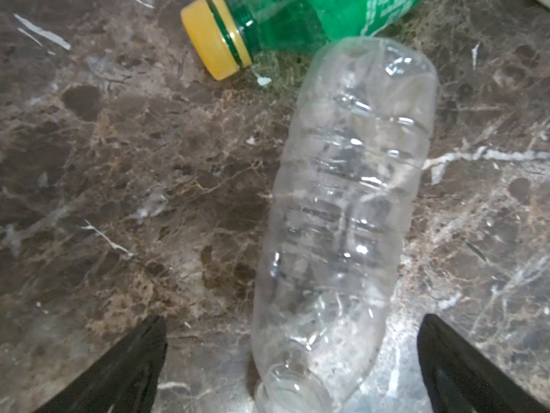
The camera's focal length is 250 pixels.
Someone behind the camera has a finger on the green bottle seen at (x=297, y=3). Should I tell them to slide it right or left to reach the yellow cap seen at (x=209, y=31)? Left.
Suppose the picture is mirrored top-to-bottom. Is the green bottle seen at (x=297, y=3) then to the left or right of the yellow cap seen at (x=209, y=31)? Right.
